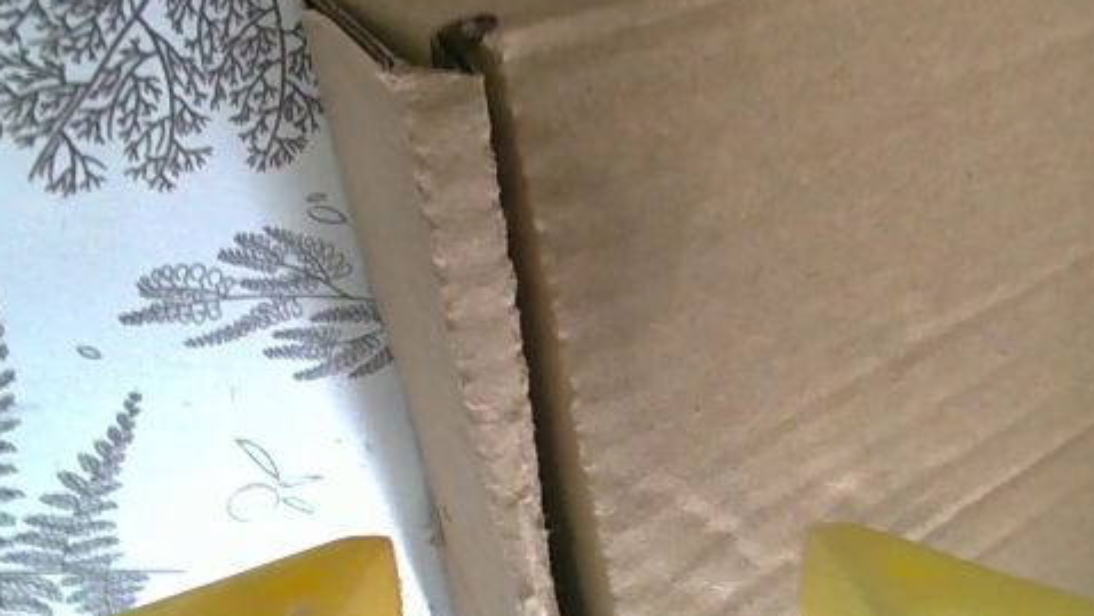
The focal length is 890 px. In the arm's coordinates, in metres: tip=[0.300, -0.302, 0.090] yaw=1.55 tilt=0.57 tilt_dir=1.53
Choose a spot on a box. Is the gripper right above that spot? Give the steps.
Box: at (875, 204)
Spot straight below the gripper: (375, 313)
Offset right in the image ≈ 0.056 m
Offset up in the image ≈ 0.023 m
Image right, in the arm's axes = (cos(yaw), sin(yaw)) = (cos(1.55), sin(1.55)) = (0.021, 1.000)
Image up, in the arm's axes = (-sin(yaw), cos(yaw)) = (-1.000, 0.021)
Move = offset right × image right + offset up × image up = 0.056 × (0.021, 1.000) + 0.023 × (-1.000, 0.021) = (-0.022, 0.056) m
New position = tip + move = (0.300, -0.302) + (-0.022, 0.056) = (0.278, -0.246) m
Distance to move = √((-0.022)² + 0.056²) = 0.060 m
Lined up (within 0.02 m)? 0.060 ≥ 0.02, so no
